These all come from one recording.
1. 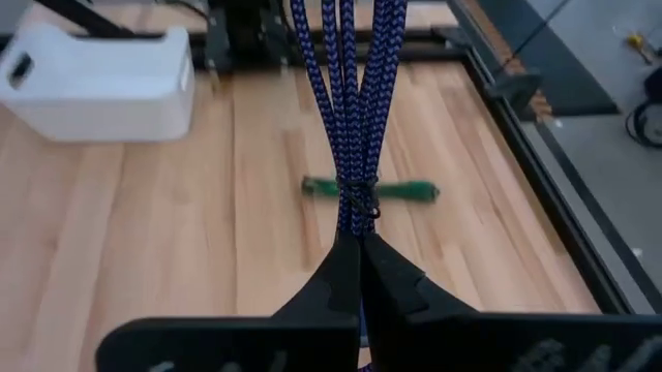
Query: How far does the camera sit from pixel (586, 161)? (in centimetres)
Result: 160.6
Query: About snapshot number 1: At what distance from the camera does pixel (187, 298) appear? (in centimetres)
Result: 33.1
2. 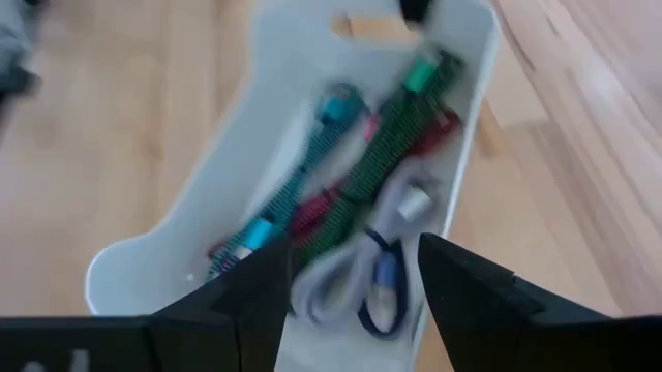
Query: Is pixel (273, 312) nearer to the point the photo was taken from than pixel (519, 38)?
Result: Yes
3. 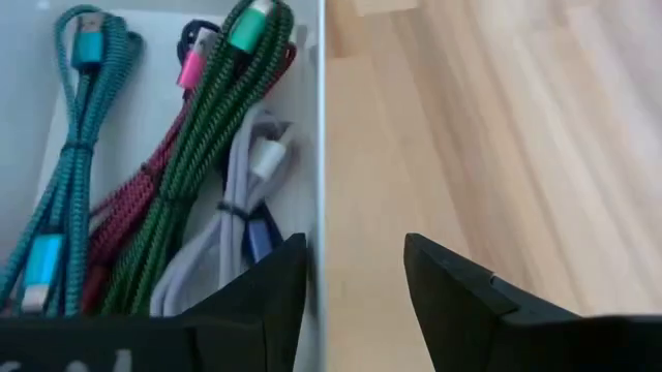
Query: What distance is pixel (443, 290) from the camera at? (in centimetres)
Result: 7.9
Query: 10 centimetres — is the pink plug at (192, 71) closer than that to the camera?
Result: No
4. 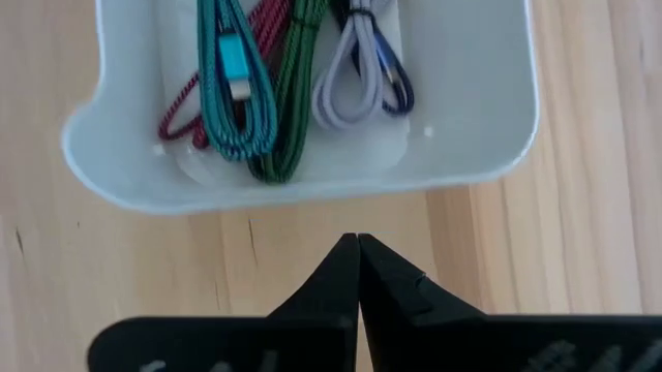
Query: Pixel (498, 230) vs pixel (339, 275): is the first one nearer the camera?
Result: No
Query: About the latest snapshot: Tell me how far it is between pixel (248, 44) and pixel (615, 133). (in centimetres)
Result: 23.7
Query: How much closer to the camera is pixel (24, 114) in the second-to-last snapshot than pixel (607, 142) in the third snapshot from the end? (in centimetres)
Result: 9.3
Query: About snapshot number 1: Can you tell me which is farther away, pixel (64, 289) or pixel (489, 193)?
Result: pixel (489, 193)
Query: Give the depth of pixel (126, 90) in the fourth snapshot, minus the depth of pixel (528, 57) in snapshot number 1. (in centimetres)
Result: -191.1
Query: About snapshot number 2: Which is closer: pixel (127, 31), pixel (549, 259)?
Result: pixel (549, 259)
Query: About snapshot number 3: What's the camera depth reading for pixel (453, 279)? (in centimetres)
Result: 7.4
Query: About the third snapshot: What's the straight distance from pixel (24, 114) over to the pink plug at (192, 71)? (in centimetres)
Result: 8.8
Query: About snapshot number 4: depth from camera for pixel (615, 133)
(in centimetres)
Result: 21.8
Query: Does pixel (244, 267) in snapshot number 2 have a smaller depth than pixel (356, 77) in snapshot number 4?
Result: Yes
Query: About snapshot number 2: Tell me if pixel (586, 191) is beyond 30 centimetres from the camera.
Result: No
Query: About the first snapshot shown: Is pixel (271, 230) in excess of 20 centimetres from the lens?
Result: Yes
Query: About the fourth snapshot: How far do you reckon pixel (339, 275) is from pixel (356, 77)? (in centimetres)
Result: 12.9
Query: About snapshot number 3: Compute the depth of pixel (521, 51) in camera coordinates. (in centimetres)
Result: 21.4
